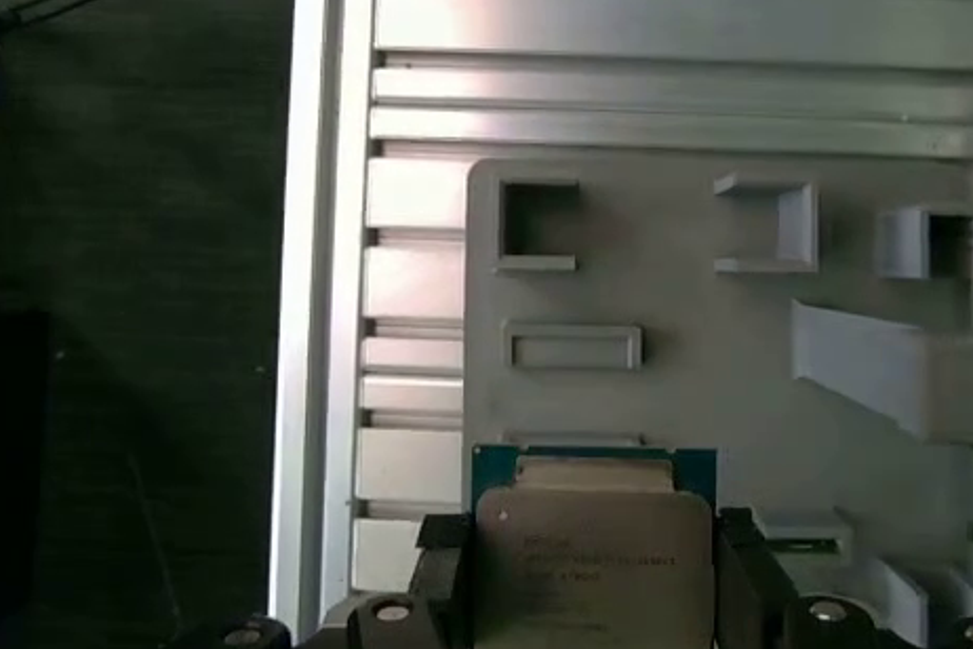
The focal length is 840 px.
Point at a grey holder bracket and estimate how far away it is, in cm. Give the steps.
Pixel: (946, 388)
Endpoints: (895, 425), (911, 327)
Apparent size = √((911 - 895)² + (425 - 327)²) = 99 px
True size ≈ 2.8 cm
Depth = focal length · true size / apparent size = 840 · 2.8 / 99 = 23.8 cm
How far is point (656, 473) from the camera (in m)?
0.158
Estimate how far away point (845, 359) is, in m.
0.300
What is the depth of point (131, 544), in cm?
121.6
